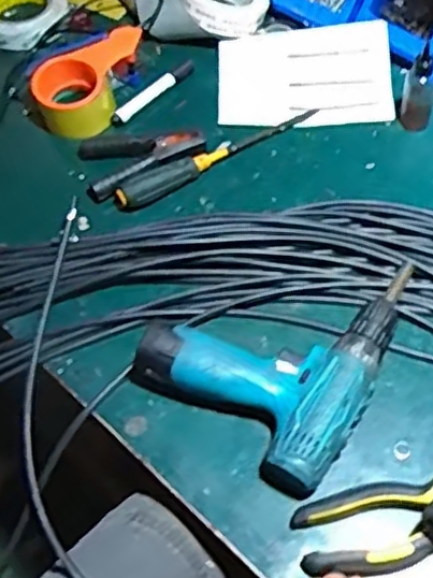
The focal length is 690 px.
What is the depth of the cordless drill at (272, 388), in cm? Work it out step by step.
Opposite edges: (133, 372), (378, 372)
Physical span ≈ 22.6 cm
Span in pixels = 378 - 133 = 245 px
Distance from the camera = focal length · physical span / span in pixels = 690 · 22.6 / 245 = 63.6 cm
